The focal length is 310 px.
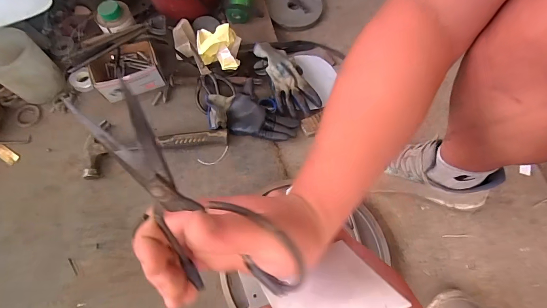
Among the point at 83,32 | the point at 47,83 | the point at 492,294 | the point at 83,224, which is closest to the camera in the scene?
the point at 492,294

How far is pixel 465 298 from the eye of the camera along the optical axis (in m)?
0.56

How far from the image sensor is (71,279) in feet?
2.08

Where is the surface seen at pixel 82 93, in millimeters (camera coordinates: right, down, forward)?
(-497, -159, 811)

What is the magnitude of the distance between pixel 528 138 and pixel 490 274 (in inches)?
17.20

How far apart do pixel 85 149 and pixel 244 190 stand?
1.267 ft

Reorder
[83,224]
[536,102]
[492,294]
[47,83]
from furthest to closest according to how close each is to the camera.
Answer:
[47,83] > [83,224] > [492,294] > [536,102]

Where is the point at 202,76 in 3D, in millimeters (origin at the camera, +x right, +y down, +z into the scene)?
(-179, -196, 791)

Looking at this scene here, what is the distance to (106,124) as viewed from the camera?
0.76m

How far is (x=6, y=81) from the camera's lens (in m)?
0.72

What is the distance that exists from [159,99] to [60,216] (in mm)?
347

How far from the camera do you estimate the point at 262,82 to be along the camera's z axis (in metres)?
0.80

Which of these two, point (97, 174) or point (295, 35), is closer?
point (97, 174)

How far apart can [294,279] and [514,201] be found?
27.12 inches

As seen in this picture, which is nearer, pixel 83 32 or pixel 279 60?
pixel 279 60

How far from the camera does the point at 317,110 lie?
0.76 meters

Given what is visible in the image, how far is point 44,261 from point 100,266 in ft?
0.39

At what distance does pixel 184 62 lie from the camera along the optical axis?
2.715ft

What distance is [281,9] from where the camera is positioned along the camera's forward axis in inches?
35.88

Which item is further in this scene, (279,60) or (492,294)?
(279,60)

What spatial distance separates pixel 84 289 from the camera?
2.054ft

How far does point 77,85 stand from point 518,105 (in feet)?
2.96

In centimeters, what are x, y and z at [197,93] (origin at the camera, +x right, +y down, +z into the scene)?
(-19.1, -15.0, 77.8)
